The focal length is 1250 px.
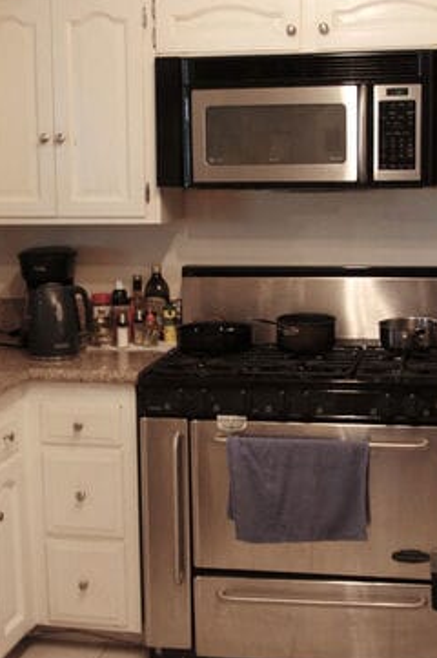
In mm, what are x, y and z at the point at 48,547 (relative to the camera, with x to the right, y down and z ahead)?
(-528, 678, 3852)

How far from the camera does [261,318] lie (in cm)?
414

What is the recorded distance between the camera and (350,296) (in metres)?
4.07

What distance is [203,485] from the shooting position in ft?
12.0

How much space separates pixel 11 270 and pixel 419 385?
5.32ft

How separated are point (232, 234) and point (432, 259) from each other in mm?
667

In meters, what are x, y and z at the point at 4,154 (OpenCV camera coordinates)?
(-0.68, -0.56, 4.03)

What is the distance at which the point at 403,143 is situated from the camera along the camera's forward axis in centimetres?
372

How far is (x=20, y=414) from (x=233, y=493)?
0.69 m

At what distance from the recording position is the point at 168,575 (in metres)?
3.72

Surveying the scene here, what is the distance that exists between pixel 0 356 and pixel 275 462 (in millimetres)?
1026

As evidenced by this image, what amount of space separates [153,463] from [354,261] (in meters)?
1.00

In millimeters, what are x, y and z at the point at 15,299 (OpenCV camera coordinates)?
(-710, -101, 4382)

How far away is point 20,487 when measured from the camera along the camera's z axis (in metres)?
3.74

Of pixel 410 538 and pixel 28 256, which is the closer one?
pixel 410 538

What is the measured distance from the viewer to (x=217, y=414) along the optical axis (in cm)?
362

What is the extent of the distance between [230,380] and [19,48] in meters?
1.28

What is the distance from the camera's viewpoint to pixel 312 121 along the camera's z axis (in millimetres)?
3773

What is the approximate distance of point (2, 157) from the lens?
13.2ft
